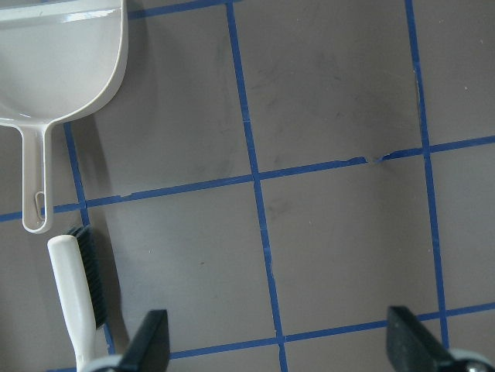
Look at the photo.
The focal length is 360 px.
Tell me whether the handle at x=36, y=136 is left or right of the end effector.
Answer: Left, no doubt.
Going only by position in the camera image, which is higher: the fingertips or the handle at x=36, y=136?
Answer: In the camera image, the handle at x=36, y=136 appears higher than the fingertips.
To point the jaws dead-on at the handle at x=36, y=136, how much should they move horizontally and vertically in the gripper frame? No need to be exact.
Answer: You'd move 27 cm to the left and 9 cm up.
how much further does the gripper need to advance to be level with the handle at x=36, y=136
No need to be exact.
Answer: Around 29 cm to go.
